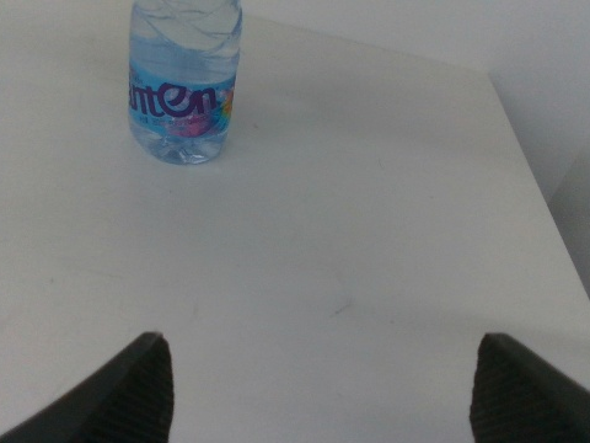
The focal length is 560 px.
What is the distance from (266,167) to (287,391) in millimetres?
174

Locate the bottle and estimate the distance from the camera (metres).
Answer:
[186, 85], 0.337 metres

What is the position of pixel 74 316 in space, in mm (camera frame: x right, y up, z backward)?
(-105, -46, -268)

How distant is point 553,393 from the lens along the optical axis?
0.290 feet

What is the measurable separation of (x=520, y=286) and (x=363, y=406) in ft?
0.49

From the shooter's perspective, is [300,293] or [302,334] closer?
[302,334]

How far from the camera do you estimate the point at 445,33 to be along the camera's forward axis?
58.8cm

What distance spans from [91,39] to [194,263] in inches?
10.36

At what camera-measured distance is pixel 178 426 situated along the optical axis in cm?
23.9

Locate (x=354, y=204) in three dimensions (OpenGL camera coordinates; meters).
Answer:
(0.041, 0.011, -0.381)

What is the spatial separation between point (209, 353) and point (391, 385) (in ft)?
0.30

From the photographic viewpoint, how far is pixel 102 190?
1.104ft

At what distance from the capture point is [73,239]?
0.30m

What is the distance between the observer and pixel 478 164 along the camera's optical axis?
0.46 m

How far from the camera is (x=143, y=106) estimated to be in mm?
347

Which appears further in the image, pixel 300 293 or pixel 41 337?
pixel 300 293

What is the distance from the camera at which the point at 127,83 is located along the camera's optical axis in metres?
0.43
